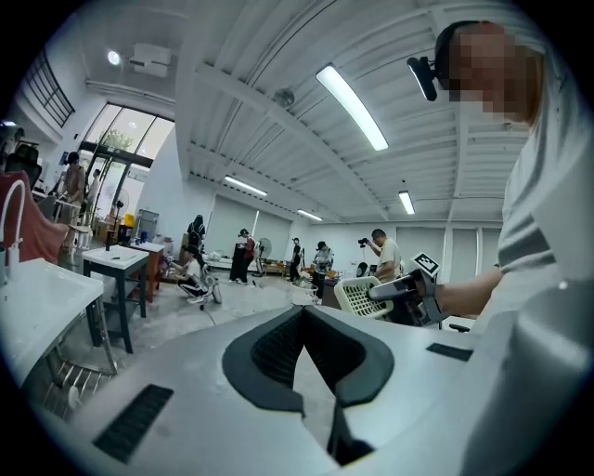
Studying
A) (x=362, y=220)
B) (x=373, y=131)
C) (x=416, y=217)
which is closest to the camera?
(x=373, y=131)

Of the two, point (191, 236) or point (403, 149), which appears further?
point (191, 236)

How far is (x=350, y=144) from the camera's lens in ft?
6.361

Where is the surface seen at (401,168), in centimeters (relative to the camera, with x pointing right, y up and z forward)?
(186.7, 130.0, 214.5)

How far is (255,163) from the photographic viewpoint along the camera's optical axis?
2888 mm

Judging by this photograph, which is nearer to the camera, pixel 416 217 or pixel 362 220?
pixel 416 217

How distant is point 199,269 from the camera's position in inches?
72.94

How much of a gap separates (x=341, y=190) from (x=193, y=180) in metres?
4.545

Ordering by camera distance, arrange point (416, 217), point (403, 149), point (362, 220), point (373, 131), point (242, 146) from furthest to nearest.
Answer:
point (362, 220) > point (416, 217) > point (242, 146) > point (403, 149) > point (373, 131)

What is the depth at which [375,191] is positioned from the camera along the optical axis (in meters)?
3.228

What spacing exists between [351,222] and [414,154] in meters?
3.339

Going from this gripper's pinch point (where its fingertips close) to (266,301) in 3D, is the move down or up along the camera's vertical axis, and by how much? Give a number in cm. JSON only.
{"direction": "down", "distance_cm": 119.4}

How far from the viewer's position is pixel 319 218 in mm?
5120

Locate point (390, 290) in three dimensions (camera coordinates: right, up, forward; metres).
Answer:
(0.171, -0.099, 0.235)

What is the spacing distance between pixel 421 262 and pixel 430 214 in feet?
15.870

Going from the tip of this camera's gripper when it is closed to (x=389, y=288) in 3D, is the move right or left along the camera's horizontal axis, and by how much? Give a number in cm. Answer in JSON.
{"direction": "right", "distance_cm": 16.2}

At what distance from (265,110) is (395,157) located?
6.946ft

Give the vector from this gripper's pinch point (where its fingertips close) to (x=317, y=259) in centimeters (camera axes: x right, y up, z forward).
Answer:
(43.9, -49.0, 349.5)

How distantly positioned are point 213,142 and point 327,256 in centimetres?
362.2

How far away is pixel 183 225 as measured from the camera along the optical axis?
3.666 meters

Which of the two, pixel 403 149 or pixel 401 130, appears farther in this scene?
pixel 403 149

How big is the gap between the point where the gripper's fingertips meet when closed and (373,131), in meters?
1.932

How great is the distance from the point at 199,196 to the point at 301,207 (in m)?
3.539

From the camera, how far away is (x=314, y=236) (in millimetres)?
5694

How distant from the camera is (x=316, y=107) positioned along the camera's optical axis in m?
1.384

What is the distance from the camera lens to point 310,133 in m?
1.813

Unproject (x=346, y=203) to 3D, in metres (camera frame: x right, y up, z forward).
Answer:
(1.441, 1.116, 4.242)
